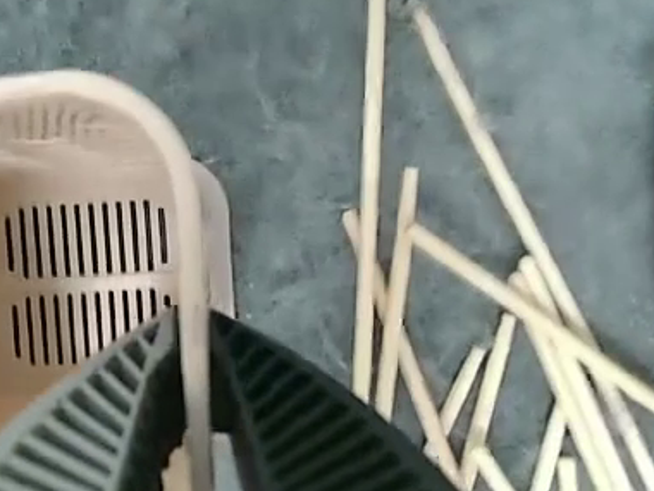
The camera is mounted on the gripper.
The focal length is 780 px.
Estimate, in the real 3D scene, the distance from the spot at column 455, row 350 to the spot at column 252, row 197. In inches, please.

3.0 in

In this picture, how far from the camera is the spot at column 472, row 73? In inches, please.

8.9 in

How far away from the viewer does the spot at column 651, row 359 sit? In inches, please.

9.6 in

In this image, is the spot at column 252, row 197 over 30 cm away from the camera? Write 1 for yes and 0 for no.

0

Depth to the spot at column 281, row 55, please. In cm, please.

22.5 cm

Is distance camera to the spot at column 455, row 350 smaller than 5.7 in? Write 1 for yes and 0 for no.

0

